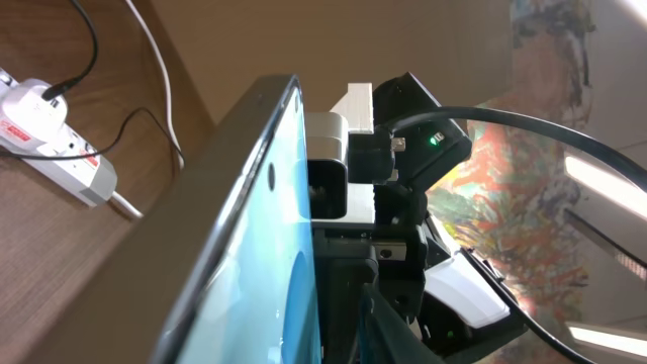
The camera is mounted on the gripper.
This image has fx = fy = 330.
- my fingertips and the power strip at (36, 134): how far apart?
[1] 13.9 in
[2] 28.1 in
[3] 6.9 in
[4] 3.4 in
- 1
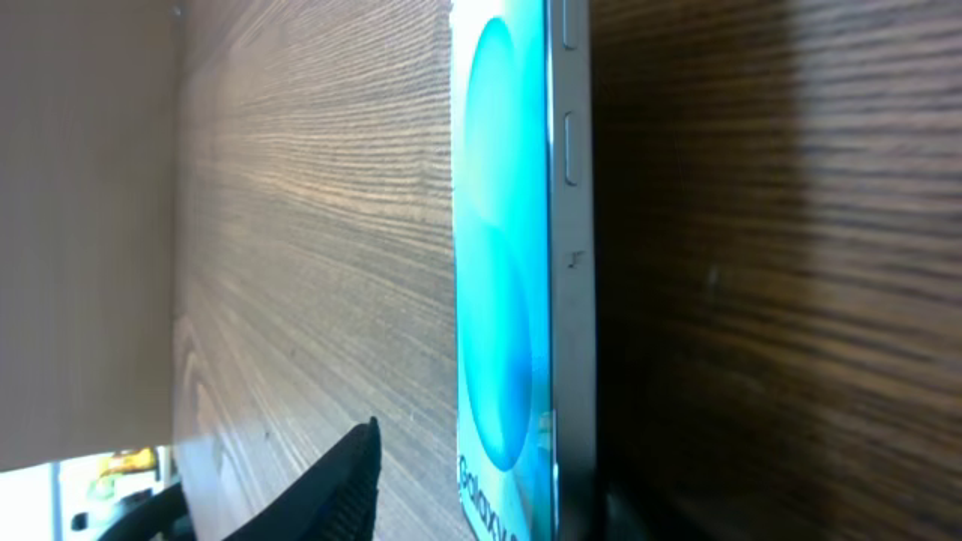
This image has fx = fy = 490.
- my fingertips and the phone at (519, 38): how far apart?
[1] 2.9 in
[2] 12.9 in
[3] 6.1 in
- 1
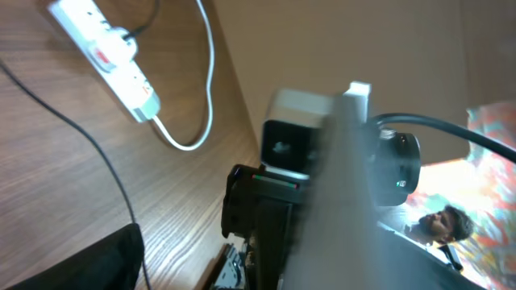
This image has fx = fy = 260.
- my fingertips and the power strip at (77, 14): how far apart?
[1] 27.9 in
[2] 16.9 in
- 2
